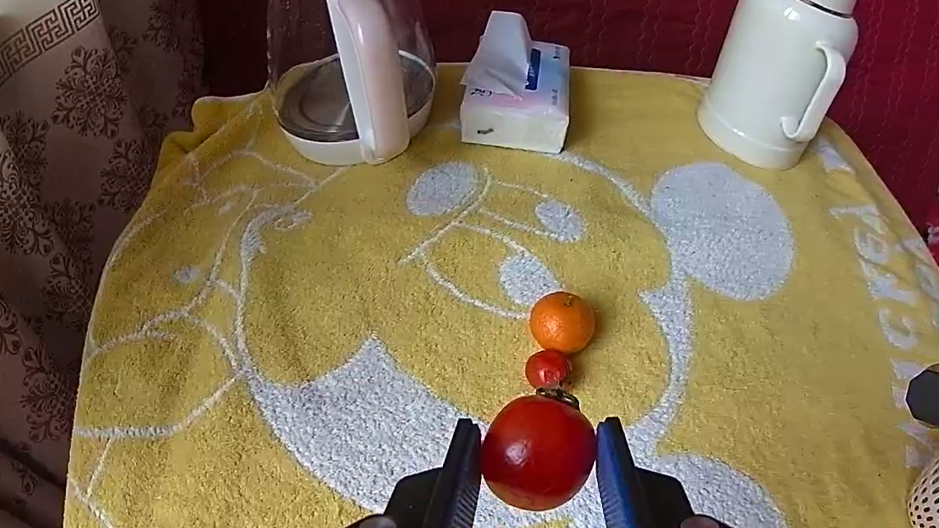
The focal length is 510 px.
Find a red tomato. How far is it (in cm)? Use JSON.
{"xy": [535, 457], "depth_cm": 11.6}
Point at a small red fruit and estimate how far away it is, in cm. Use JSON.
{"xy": [544, 368], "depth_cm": 30.0}
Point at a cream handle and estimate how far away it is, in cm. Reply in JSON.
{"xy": [801, 130], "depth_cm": 40.1}
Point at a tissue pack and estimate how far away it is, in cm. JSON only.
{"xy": [517, 77], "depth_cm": 42.2}
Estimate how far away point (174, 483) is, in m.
0.243
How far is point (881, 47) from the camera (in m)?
0.812
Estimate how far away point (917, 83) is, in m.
0.853
